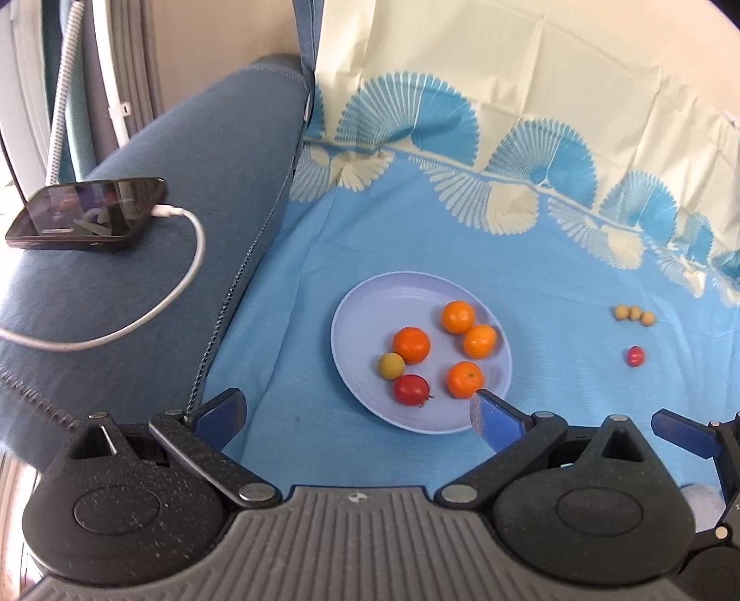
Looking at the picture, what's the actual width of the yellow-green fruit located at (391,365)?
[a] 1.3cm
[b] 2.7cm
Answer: [b] 2.7cm
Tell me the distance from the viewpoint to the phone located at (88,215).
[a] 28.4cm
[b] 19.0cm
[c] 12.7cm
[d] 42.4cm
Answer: [b] 19.0cm
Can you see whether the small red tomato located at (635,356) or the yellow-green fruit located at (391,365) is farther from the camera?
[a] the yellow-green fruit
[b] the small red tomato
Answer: [b] the small red tomato
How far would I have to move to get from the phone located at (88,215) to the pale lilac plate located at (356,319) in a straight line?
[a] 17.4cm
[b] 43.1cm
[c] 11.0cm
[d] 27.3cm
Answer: [d] 27.3cm
